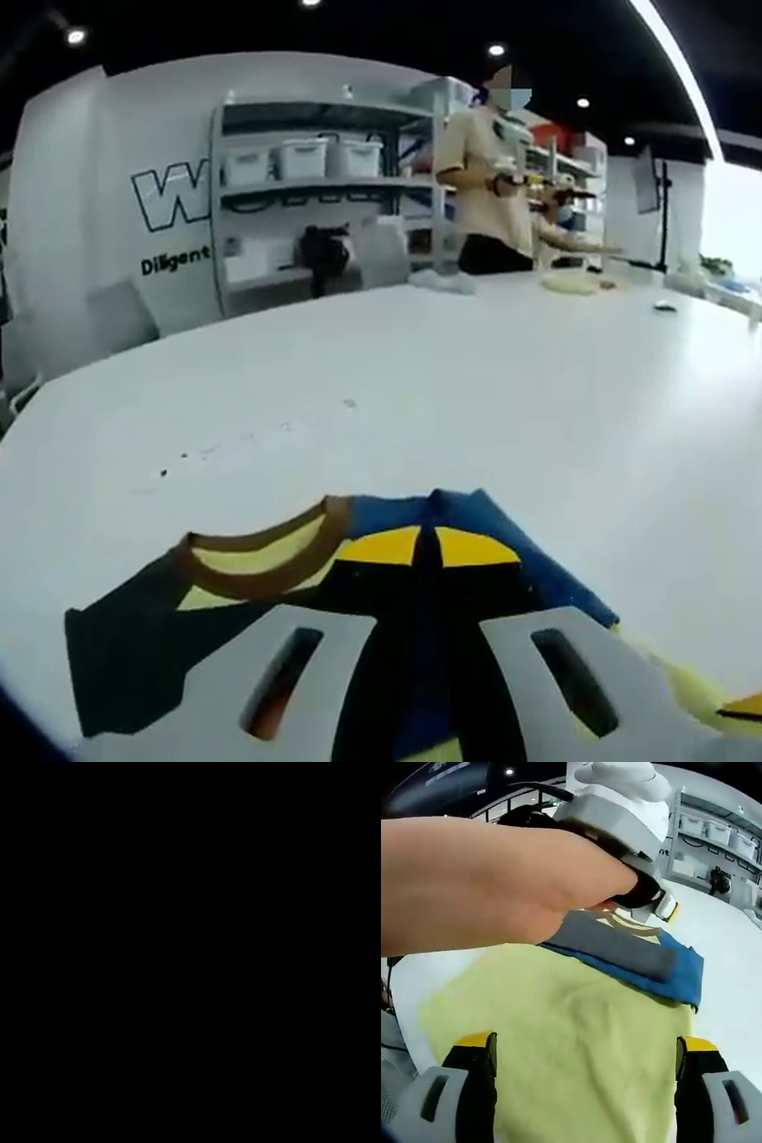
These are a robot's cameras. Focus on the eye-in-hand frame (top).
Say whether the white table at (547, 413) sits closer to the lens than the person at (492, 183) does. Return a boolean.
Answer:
True
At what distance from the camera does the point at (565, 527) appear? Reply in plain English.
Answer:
From the lens, the point at (565, 527) is about 0.201 m away.
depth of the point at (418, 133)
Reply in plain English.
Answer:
The estimated depth of the point at (418, 133) from the camera is 2.415 m.
